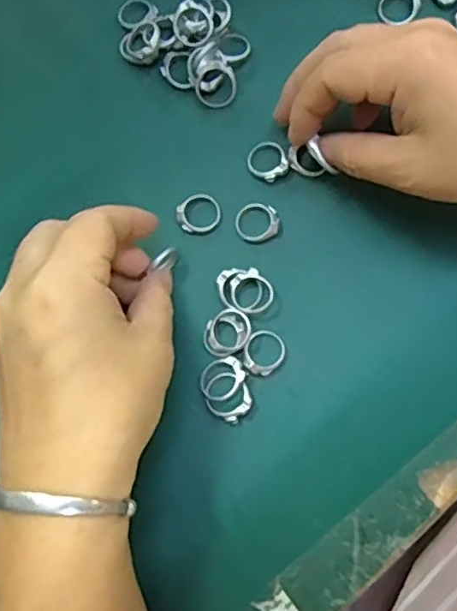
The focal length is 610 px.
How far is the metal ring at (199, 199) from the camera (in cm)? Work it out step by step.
Opposite edges: (175, 214), (221, 214)
Actual size ≈ 2.3 cm
Apparent size = 221 − 175 = 46 px
Depth = focal length × actual size ÷ apparent size = 610 × 2.3 ÷ 46 = 30.5 cm
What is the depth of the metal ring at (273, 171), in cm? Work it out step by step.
Opposite edges: (246, 164), (290, 164)
Actual size ≈ 2.2 cm
Apparent size = 290 − 246 = 44 px
Depth = focal length × actual size ÷ apparent size = 610 × 2.2 ÷ 44 = 30.5 cm
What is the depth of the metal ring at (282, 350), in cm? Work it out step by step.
Opposite edges: (264, 329), (264, 377)
Actual size ≈ 2.2 cm
Apparent size = 377 − 329 = 48 px
Depth = focal length × actual size ÷ apparent size = 610 × 2.2 ÷ 48 = 28.0 cm
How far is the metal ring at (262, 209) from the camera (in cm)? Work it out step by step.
Opposite edges: (234, 224), (280, 224)
Actual size ≈ 2.3 cm
Apparent size = 280 − 234 = 46 px
Depth = focal length × actual size ÷ apparent size = 610 × 2.3 ÷ 46 = 30.5 cm
